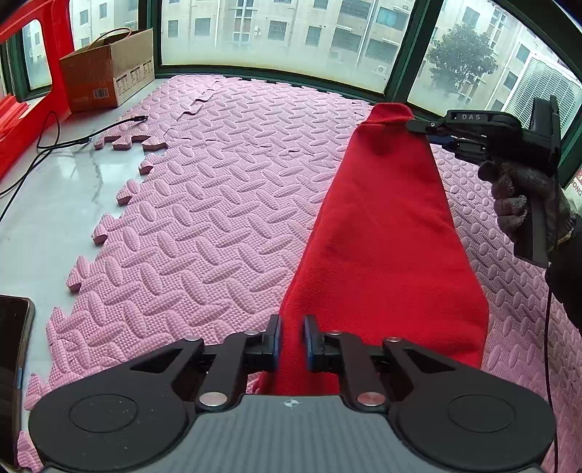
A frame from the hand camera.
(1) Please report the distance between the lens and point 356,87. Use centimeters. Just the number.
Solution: 53.0
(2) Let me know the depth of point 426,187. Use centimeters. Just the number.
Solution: 27.5
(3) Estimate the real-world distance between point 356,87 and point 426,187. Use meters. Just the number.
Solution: 0.405
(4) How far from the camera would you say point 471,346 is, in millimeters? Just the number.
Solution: 163
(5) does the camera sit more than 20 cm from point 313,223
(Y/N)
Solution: Y
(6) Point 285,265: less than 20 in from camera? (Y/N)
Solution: Y
